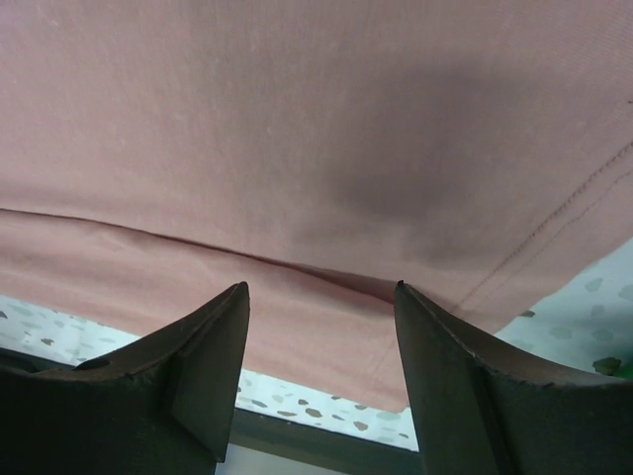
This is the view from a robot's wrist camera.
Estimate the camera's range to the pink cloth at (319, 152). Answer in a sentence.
The distance from the camera to the pink cloth is 13.2 centimeters.
